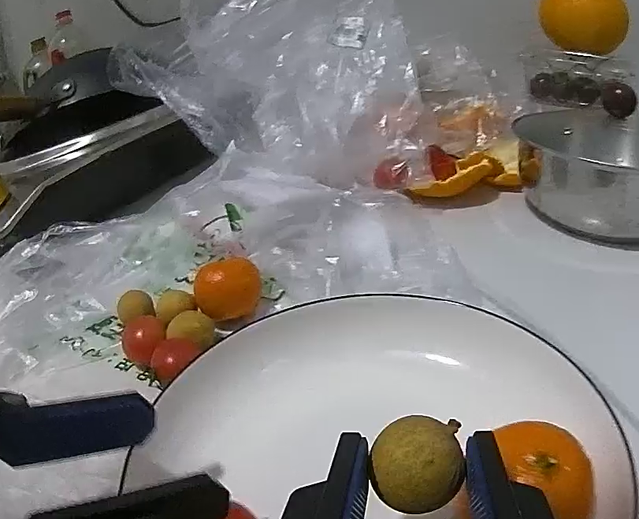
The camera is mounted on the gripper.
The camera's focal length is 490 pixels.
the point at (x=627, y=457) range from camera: 5 inches
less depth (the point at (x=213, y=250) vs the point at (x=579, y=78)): The point at (x=213, y=250)
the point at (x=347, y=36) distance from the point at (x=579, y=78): 10 inches
